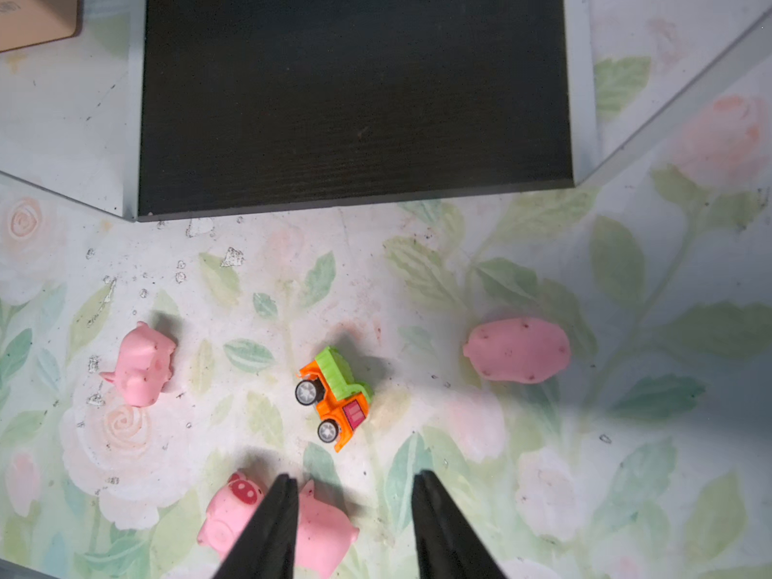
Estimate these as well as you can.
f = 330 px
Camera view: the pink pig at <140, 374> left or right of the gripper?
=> left
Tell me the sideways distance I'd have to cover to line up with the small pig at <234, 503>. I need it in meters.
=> 0.063 m left
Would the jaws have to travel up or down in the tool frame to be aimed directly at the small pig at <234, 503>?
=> down
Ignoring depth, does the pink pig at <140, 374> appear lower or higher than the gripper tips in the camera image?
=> higher
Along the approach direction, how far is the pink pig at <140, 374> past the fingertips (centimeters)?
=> 9.8 cm
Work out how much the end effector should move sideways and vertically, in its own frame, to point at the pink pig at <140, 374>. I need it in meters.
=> 0.129 m left and 0.042 m down
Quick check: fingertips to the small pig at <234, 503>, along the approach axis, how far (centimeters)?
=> 5.2 cm
